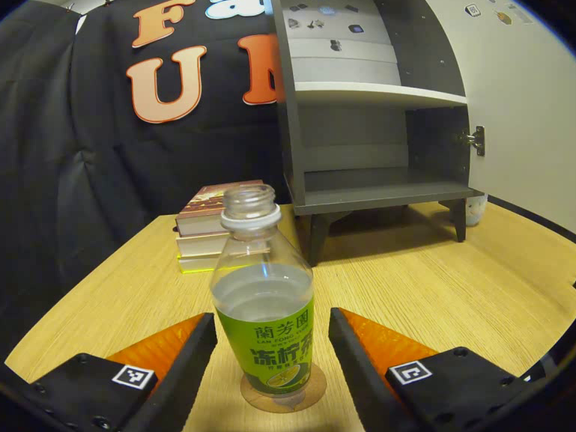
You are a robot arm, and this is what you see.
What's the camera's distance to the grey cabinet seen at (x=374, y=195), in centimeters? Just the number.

37.5

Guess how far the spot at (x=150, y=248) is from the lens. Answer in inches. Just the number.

20.6

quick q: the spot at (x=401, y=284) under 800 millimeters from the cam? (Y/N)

Y

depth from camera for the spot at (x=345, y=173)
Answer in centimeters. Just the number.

55.4

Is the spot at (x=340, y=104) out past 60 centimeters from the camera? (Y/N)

N

